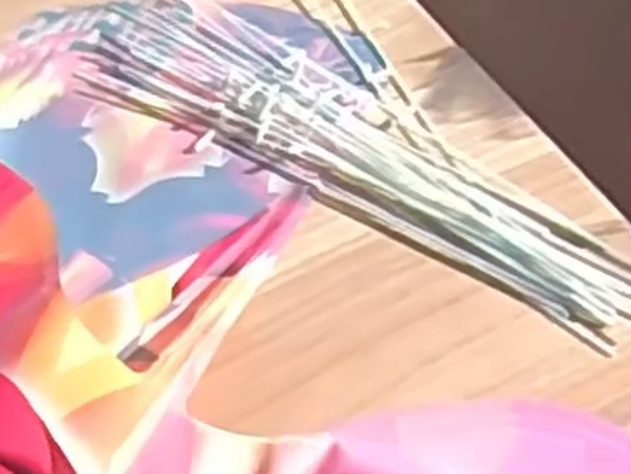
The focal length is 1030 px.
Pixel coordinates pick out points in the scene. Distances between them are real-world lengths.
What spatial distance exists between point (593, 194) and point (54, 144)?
299 millimetres

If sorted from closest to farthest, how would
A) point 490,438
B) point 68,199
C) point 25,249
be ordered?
point 490,438 < point 25,249 < point 68,199

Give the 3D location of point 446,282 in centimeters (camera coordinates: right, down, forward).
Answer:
(6.3, 2.2, 49.2)

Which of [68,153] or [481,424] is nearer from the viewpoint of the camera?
[481,424]

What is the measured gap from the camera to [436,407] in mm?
454

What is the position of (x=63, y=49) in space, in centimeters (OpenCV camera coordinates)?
(-15.7, -11.7, 64.6)

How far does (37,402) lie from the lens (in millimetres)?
436

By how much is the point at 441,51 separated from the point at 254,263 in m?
0.190

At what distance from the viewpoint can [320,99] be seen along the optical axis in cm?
58.8

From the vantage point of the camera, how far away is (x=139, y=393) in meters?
0.453

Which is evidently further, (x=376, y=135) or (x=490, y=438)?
(x=376, y=135)

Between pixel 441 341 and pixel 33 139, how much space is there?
26.9 cm

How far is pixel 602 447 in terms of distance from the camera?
0.429m

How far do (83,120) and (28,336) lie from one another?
18.0 cm

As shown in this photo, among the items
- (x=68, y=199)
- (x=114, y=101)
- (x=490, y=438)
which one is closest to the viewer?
(x=490, y=438)

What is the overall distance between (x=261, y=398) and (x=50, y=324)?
99 millimetres

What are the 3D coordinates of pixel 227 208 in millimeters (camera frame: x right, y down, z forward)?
(-47, -15, 547)

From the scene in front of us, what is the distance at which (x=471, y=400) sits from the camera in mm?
454

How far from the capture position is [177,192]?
1.830ft

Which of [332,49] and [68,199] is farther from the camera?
[332,49]

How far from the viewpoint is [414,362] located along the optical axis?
470 millimetres

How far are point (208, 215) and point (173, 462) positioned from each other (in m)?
0.147

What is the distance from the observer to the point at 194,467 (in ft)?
1.456
